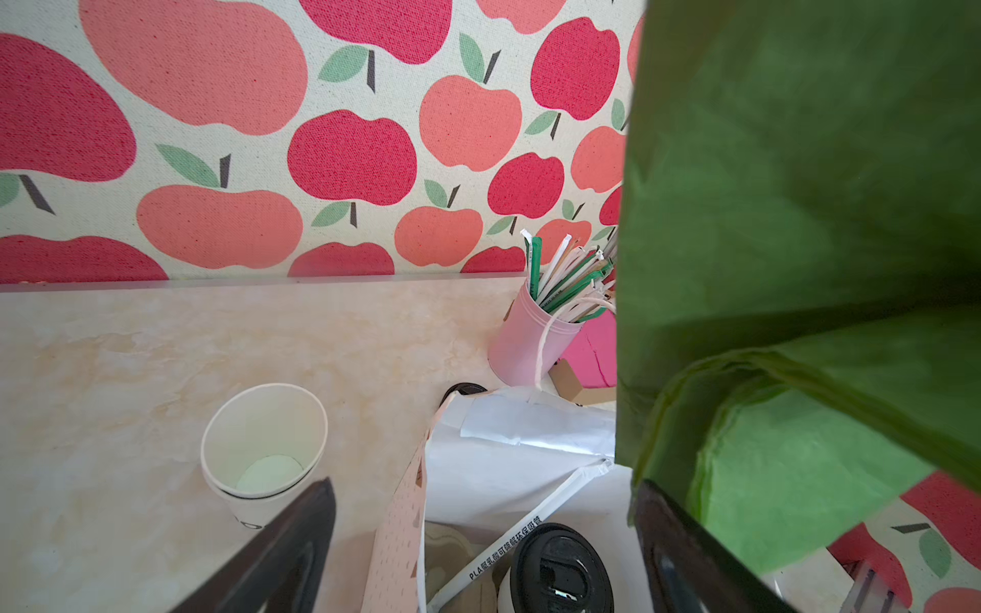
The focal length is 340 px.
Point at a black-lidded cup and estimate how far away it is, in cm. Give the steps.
Position in the image: (562, 570)
Edges: (510, 567), (604, 567)
Size in the image = 604 - 510 = 94 px
True size ≈ 8.1 cm
Distance = focal length * true size / size in the image = 340 * 8.1 / 94 = 29.3 cm
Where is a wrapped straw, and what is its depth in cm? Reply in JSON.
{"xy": [527, 526], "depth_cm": 30.4}
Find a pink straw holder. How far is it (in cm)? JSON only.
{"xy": [530, 340], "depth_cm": 49.5}
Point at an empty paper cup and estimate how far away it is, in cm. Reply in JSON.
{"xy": [266, 441], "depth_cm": 34.5}
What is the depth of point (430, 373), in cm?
53.6
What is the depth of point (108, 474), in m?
0.322
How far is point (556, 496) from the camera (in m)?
0.295
